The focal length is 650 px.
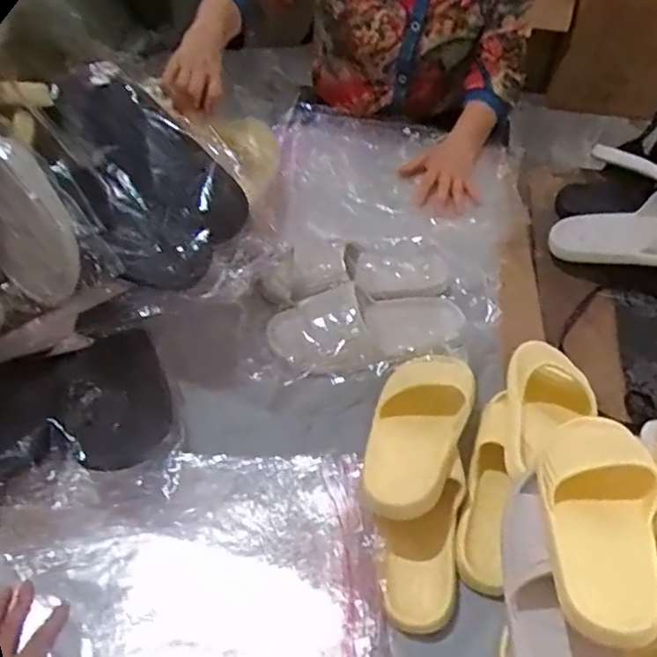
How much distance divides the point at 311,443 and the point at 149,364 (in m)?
0.23

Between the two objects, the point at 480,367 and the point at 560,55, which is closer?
the point at 480,367

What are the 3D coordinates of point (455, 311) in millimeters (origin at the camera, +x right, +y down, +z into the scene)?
(175, -24, 888)

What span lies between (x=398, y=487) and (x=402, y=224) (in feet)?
1.64

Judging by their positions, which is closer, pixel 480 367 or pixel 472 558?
pixel 472 558

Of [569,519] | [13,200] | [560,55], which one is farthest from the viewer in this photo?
[560,55]

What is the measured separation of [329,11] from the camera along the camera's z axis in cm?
129.9

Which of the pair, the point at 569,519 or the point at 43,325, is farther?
the point at 43,325

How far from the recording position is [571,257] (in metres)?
1.03

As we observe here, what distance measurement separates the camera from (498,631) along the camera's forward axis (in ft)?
2.23

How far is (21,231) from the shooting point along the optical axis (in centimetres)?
71.6

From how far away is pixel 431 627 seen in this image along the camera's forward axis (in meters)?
0.68

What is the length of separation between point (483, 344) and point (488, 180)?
0.36m

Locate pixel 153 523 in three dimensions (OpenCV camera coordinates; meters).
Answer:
(-0.194, 0.217, 0.719)

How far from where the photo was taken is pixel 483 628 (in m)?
0.68

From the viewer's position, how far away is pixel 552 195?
1.12m

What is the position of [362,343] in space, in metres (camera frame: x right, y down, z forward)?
(0.045, 0.020, 0.858)

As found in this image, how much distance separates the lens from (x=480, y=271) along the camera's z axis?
3.215ft

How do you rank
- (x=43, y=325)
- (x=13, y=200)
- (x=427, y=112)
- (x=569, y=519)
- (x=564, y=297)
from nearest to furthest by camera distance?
1. (x=569, y=519)
2. (x=13, y=200)
3. (x=43, y=325)
4. (x=564, y=297)
5. (x=427, y=112)

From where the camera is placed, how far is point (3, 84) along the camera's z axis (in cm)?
75.4

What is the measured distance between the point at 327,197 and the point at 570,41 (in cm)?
191.9

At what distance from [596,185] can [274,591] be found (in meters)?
0.85

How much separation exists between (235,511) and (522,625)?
318 millimetres
